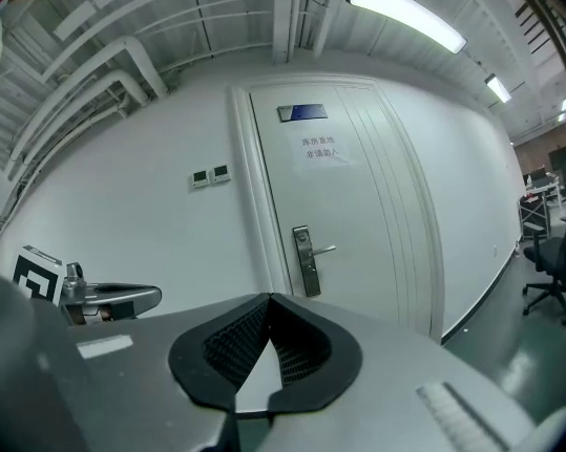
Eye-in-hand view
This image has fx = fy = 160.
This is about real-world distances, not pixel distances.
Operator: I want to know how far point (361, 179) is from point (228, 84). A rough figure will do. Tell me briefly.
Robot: Around 40 inches, point to point.
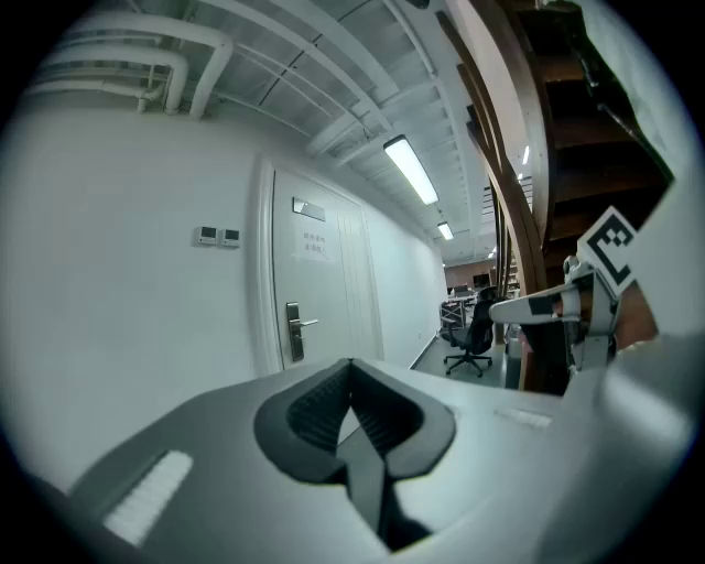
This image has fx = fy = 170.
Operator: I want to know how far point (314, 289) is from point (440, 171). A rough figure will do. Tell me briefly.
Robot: Around 83 inches, point to point.
